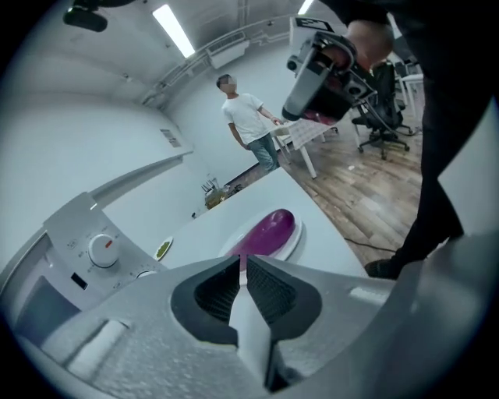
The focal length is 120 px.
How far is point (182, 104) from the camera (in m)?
2.451
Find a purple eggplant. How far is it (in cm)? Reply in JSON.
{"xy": [274, 229], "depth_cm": 15.3}
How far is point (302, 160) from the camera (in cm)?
205.9
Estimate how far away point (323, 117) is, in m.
0.132
